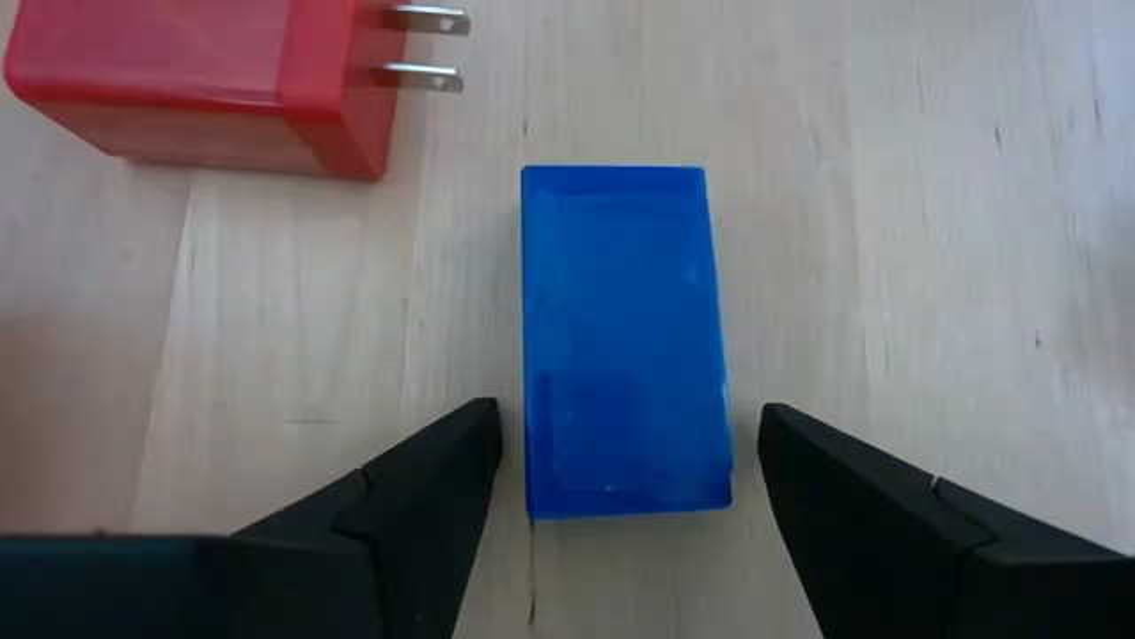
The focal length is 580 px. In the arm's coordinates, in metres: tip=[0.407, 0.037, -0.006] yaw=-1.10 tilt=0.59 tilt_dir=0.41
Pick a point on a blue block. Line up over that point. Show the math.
Blue block: at (625, 338)
Going straight down, the gripper lands at: (625, 425)
Offset right in the picture: about -0.001 m
Offset up in the picture: about 0.013 m
Picture right, in the arm's axes = (cos(yaw), sin(yaw)) = (cos(-1.10), sin(-1.10)) = (0.454, -0.891)
Picture up, in the arm's axes = (-sin(yaw), cos(yaw)) = (0.891, 0.454)
Move = offset right * picture right + offset up * picture up = -0.001 * (0.454, -0.891) + 0.013 * (0.891, 0.454) = (0.011, 0.007) m
Target = tip + move = (0.407, 0.037) + (0.011, 0.007) = (0.418, 0.044) m
Distance to move = sqrt(0.011^2 + 0.007^2) = 0.013 m
Lined up already (within 0.02 m)? 0.013 < 0.02, so yes
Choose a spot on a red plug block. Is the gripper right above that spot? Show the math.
Red plug block: at (195, 80)
Going straight down, the gripper lands at: (625, 425)
Offset right in the picture: about -0.073 m
Offset up in the picture: about 0.054 m
Picture right, in the arm's axes = (cos(yaw), sin(yaw)) = (cos(-1.10), sin(-1.10)) = (0.454, -0.891)
Picture up, in the arm's axes = (-sin(yaw), cos(yaw)) = (0.891, 0.454)
Move = offset right * picture right + offset up * picture up = -0.073 * (0.454, -0.891) + 0.054 * (0.891, 0.454) = (0.015, 0.090) m
Target = tip + move = (0.407, 0.037) + (0.015, 0.090) = (0.422, 0.127) m
Distance to move = sqrt(0.015^2 + 0.090^2) = 0.091 m
Lined up (within 0.02 m)? 0.091 >= 0.02, so no
